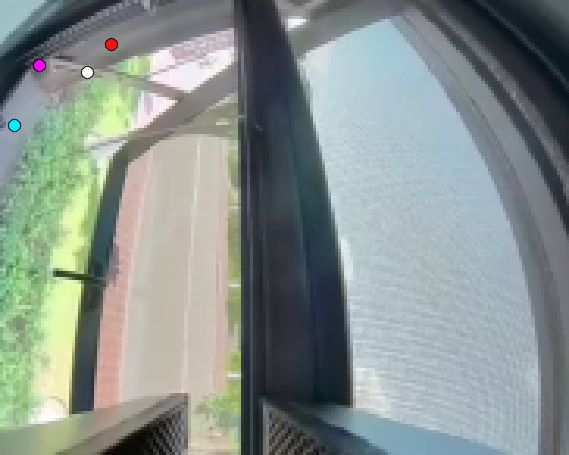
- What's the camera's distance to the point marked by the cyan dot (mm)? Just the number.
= 350
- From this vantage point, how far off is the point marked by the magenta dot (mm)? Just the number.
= 361
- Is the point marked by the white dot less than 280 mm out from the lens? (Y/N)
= N
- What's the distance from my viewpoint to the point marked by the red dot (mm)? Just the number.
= 394
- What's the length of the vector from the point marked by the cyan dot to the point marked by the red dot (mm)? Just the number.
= 258
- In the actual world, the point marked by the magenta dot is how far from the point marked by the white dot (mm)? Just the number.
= 108
